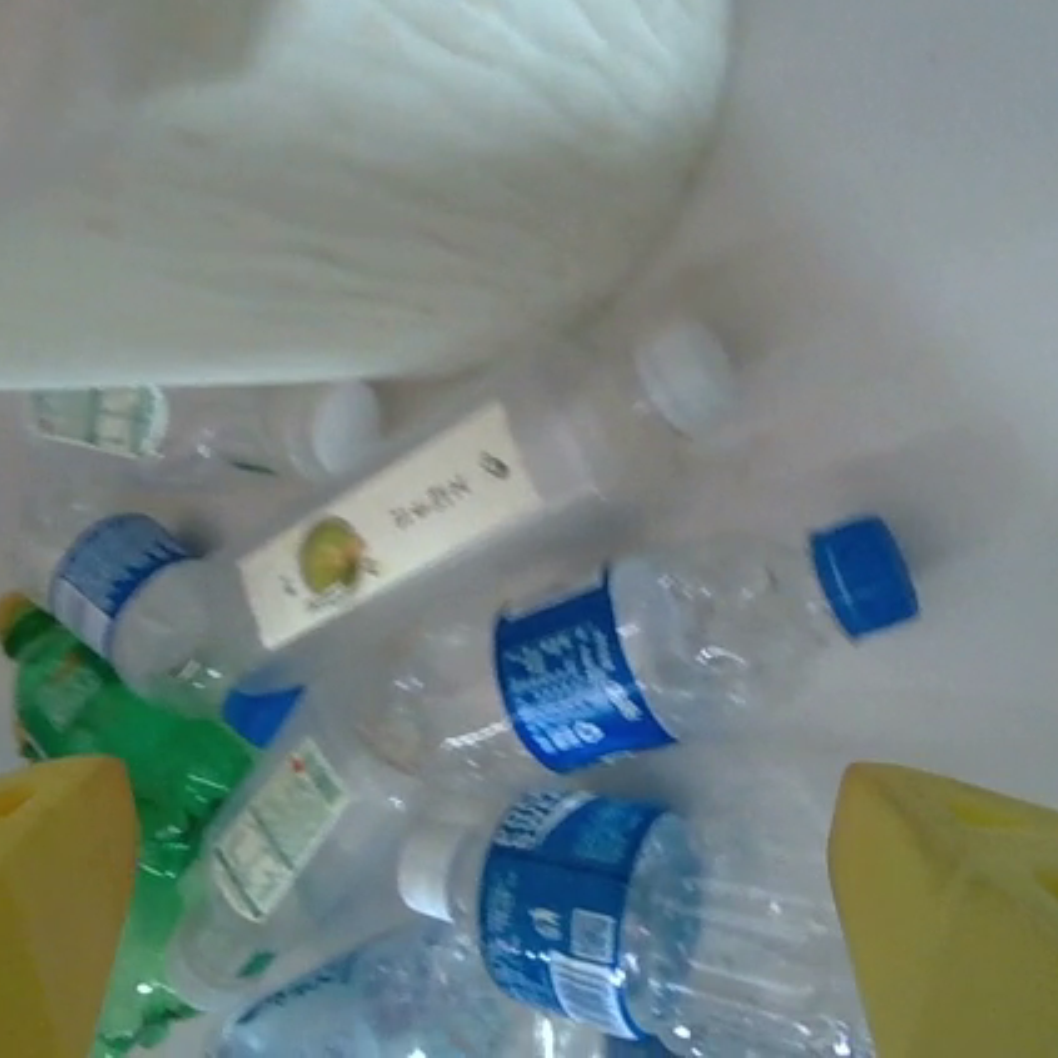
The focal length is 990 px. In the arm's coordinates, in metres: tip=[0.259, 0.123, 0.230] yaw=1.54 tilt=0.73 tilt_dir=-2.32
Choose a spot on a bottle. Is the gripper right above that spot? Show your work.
Bottle: pixel (684, 639)
Spot straight below the gripper: (887, 586)
Gap right in the image: about -0.048 m
Gap up in the image: about -0.016 m
Image right, in the arm's axes = (cos(yaw), sin(yaw)) = (cos(1.54), sin(1.54)) = (0.031, 1.000)
Image up, in the arm's axes = (-sin(yaw), cos(yaw)) = (-1.000, 0.031)
Move = gap right * image right + gap up * image up = -0.048 * (0.031, 1.000) + (-0.016) * (-1.000, 0.031) = (0.015, -0.048) m
New position = tip + move = (0.259, 0.123) + (0.015, -0.048) = (0.274, 0.075) m
Length of the move = sqrt(0.015^2 + (-0.048)^2) = 0.050 m
Lined up (within 0.02 m)? 0.050 >= 0.02, so no
